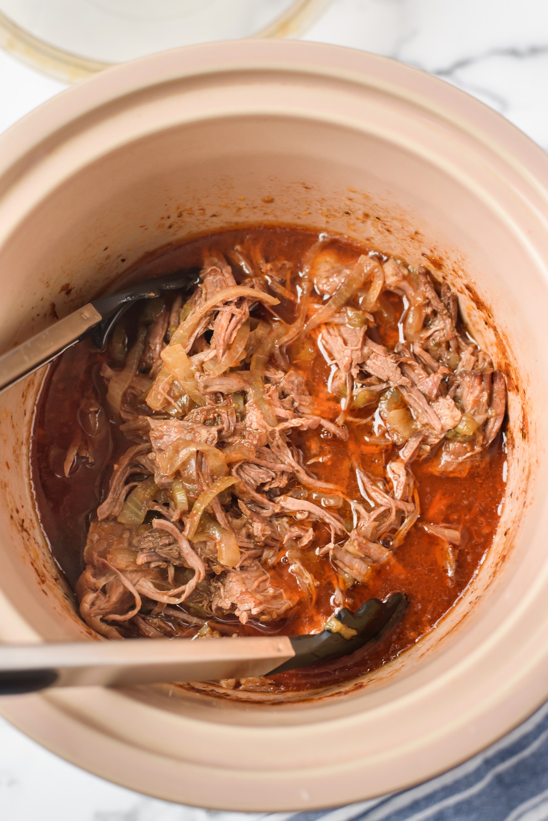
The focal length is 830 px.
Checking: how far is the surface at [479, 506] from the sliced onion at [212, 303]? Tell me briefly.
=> Roughly 0.134 metres.
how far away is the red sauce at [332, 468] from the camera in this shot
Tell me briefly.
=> About 0.336 metres from the camera.
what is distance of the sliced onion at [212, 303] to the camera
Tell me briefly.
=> Estimated at 0.327 metres.
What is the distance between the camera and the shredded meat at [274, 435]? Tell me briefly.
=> 0.326 metres from the camera.
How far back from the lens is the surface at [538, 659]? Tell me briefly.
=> Close to 0.256 metres.
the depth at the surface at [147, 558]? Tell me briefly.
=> Estimated at 0.320 metres.
